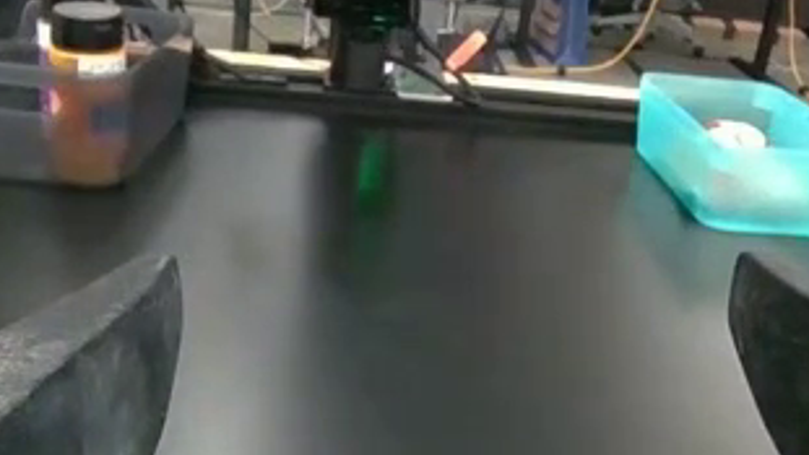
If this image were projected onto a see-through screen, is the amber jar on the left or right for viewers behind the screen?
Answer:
Right.
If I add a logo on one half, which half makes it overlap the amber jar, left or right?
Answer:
Left.
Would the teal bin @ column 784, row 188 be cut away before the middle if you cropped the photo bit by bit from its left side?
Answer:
No.
